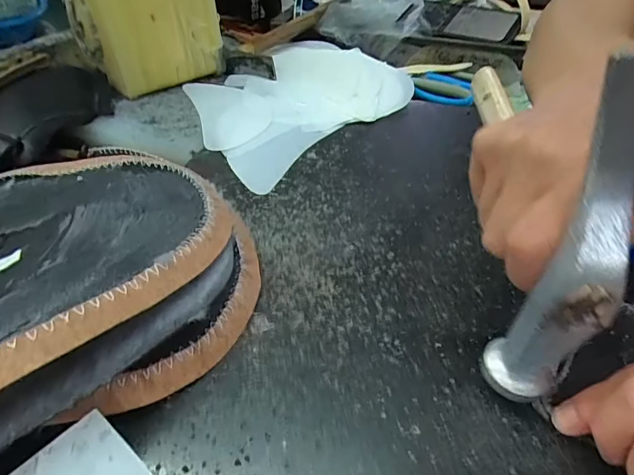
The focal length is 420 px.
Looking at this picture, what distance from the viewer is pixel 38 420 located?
0.507ft

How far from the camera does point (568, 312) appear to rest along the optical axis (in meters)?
0.153

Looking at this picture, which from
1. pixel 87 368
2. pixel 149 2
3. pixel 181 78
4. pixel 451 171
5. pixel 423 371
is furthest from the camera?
pixel 181 78

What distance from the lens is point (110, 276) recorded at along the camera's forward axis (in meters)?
0.193

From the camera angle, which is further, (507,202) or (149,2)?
(149,2)

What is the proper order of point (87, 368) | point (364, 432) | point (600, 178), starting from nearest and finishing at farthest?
point (600, 178), point (87, 368), point (364, 432)

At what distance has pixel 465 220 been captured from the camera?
0.308 meters

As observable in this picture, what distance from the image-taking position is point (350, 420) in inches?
7.62

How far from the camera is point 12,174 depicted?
0.296 metres

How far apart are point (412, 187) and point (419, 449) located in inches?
8.19

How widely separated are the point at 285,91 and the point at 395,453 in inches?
15.17

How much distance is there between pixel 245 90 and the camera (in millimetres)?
465

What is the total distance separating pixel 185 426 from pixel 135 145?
28.2cm

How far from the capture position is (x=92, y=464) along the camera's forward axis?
15.1 cm

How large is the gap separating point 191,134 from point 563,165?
0.318m

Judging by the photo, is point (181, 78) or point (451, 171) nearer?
point (451, 171)

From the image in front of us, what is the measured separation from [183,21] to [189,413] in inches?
15.66

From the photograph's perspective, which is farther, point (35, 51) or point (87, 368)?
point (35, 51)

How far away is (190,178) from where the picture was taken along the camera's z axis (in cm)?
27.6

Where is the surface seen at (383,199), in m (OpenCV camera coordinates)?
(0.052, -0.030, 0.325)

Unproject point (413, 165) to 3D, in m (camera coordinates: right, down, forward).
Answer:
(0.084, -0.063, 0.364)

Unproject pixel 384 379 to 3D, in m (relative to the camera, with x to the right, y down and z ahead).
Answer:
(0.034, 0.071, 0.208)
